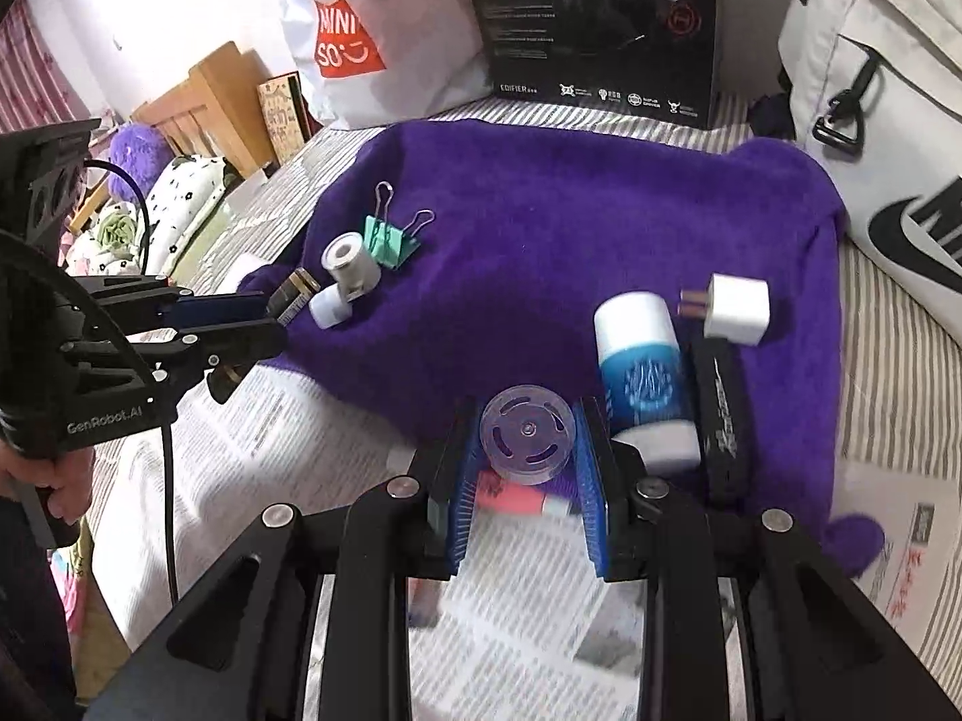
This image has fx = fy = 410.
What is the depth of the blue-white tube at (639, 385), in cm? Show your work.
Real size ≈ 3.3 cm
Opposite edges: (605, 392), (685, 376)
Apparent size = sqrt((685 - 605)^2 + (392 - 376)^2) = 82 px
Distance = focal length * real size / apparent size = 410 * 3.3 / 82 = 16.5 cm
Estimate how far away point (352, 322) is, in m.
0.243
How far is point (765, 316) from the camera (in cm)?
16.9
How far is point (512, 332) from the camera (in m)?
0.219
